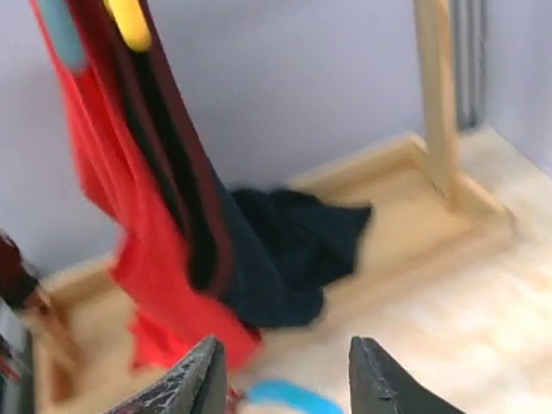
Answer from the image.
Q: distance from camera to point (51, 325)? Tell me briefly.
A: The camera sees point (51, 325) at a depth of 66.5 centimetres.
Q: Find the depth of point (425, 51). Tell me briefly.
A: The estimated depth of point (425, 51) from the camera is 65.2 centimetres.
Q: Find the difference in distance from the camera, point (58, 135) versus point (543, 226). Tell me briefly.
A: Along the optical axis, point (58, 135) is offset behind point (543, 226) by 12.0 centimetres.
